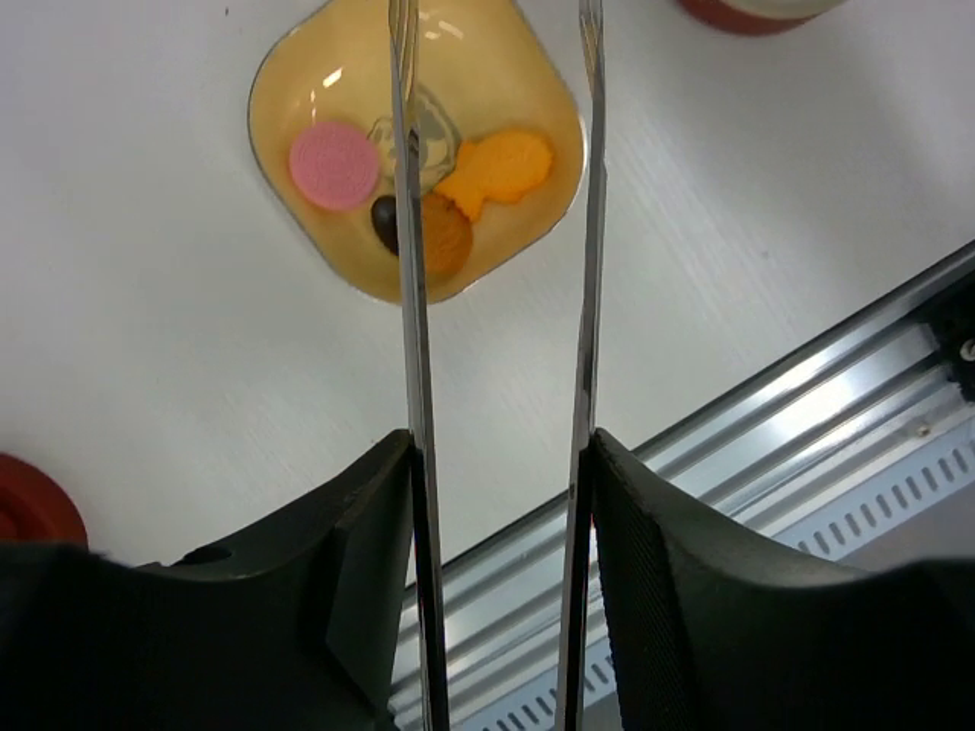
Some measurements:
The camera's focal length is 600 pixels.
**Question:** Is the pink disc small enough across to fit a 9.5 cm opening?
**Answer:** yes

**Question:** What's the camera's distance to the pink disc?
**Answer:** ~30.1 cm

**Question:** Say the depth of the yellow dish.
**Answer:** ~30.0 cm

